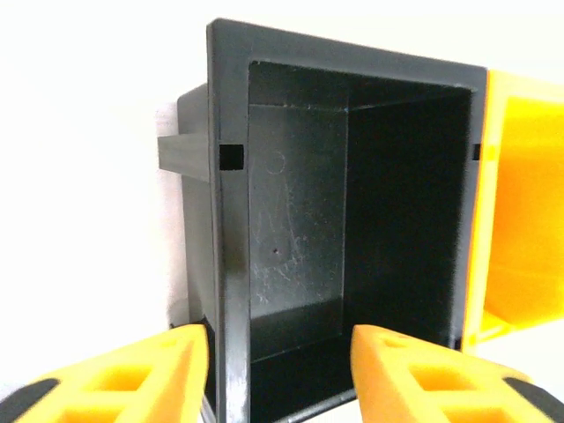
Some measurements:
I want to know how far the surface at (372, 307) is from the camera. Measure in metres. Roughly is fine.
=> 0.20 m.
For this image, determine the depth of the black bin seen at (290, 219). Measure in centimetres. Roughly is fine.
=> 20 cm.
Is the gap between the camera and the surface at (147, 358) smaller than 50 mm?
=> No.
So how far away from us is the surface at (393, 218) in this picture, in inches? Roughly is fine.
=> 7 in.
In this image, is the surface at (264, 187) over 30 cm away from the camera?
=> No.
